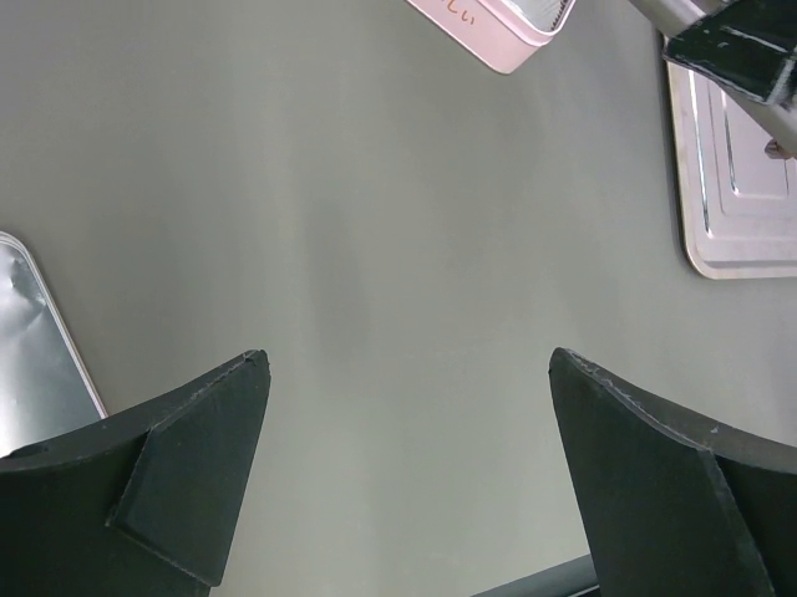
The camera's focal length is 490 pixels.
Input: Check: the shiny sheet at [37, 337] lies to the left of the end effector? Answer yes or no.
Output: Yes.
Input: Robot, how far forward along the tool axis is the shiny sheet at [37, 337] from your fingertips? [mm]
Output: 72 mm.
